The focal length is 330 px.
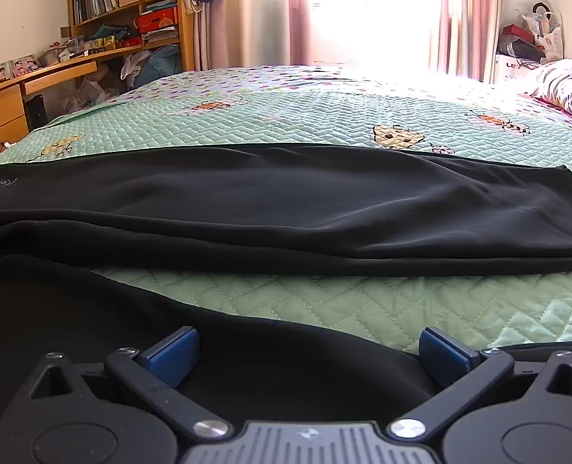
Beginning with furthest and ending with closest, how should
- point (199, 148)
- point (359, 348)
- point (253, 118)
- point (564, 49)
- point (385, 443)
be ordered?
point (564, 49) → point (253, 118) → point (199, 148) → point (359, 348) → point (385, 443)

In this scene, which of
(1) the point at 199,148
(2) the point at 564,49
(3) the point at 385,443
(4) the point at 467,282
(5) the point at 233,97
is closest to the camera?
(3) the point at 385,443

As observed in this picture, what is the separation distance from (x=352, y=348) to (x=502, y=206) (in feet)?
0.686

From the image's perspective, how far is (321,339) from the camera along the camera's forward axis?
129 mm

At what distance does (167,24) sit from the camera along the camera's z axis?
5.751ft

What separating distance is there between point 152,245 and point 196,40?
226.5 cm

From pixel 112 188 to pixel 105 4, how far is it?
2.358 meters

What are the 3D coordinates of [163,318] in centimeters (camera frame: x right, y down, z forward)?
(-5.8, 4.0, 14.7)

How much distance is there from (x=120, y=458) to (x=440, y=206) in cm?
24.8

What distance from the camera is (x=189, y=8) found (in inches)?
69.47

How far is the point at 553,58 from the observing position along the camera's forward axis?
4.821ft

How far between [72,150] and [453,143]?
587 mm

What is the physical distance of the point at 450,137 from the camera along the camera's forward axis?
0.414m

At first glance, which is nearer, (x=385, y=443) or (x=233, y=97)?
(x=385, y=443)

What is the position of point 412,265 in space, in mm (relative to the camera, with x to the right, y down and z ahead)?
(71, 18, 178)

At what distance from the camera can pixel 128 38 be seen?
185.3 centimetres

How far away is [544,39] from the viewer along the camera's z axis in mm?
1446

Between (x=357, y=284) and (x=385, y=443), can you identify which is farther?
(x=357, y=284)

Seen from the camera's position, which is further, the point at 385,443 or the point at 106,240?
the point at 106,240

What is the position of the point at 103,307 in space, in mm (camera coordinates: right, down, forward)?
(-95, 37, 151)

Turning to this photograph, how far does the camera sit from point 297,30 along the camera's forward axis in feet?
6.446

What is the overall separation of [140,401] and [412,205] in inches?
8.52

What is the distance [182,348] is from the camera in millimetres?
107
